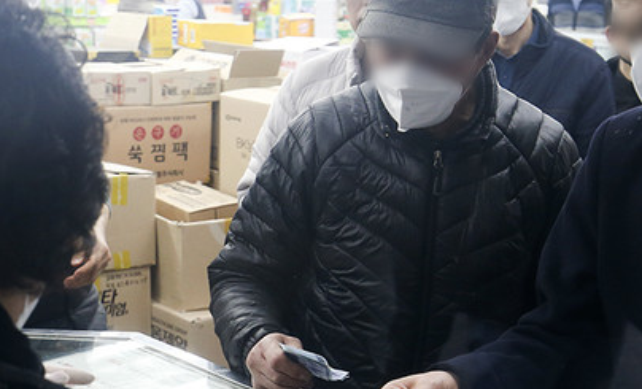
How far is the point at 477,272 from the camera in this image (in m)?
2.02

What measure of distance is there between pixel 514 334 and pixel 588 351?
0.43 feet

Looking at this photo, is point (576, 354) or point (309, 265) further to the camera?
point (309, 265)

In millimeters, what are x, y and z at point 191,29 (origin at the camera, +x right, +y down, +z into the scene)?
(-929, -1186, 7360)

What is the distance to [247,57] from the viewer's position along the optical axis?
504 centimetres

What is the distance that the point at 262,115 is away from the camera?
436cm

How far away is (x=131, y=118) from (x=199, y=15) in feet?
19.7

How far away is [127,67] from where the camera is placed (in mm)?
4728

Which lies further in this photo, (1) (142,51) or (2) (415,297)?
(1) (142,51)

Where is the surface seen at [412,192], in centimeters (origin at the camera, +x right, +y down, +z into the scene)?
(18, 0, 203)

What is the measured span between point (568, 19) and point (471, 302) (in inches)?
256

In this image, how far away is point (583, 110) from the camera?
129 inches

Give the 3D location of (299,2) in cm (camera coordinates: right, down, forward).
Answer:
(-22, -197, 1054)

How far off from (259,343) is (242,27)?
5.75 metres

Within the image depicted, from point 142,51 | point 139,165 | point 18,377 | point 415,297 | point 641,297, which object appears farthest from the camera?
point 142,51

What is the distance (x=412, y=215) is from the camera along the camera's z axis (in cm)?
202

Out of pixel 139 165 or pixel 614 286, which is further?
pixel 139 165

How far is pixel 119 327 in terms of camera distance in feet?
12.9

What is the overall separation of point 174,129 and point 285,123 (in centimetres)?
180

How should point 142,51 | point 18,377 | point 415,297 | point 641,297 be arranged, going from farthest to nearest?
point 142,51 → point 415,297 → point 641,297 → point 18,377

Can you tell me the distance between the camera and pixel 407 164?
2048mm

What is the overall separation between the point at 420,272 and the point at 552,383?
0.33 m

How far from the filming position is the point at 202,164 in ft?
15.8
